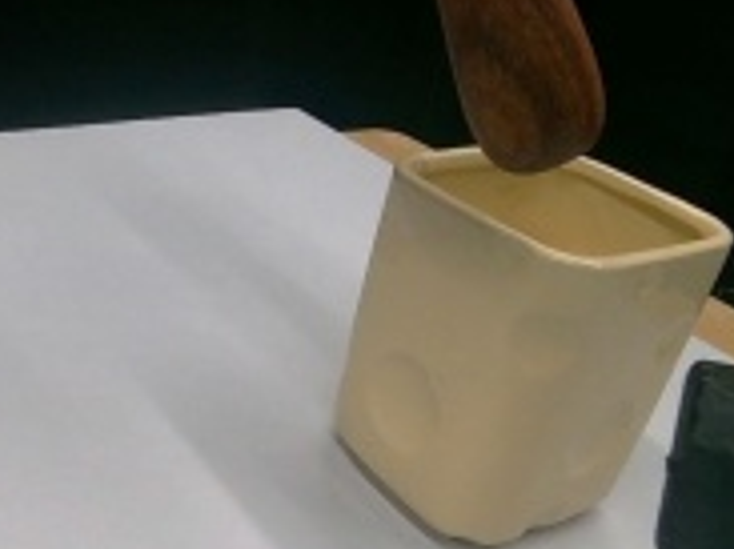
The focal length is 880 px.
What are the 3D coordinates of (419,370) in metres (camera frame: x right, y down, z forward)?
(0.015, 0.030, 0.280)

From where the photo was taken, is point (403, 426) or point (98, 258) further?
point (98, 258)

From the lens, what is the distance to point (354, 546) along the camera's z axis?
0.922 ft

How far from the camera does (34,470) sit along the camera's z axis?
27.5 centimetres

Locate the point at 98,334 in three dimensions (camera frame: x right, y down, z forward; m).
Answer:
(-0.113, 0.025, 0.357)

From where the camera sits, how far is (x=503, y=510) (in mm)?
281

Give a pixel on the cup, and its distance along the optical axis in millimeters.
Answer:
[527, 346], 254 millimeters

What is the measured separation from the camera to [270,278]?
0.433m

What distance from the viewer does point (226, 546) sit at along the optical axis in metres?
0.267

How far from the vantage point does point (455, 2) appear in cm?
21.9

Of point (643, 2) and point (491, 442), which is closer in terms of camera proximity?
point (491, 442)

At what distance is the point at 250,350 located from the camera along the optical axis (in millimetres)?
373

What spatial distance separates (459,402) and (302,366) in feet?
0.374

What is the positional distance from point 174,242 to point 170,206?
4.5 cm

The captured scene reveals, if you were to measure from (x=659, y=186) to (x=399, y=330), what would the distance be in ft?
4.852

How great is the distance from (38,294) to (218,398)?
0.105 metres

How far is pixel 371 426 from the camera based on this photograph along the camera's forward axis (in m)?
0.303

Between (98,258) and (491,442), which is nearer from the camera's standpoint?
(491,442)
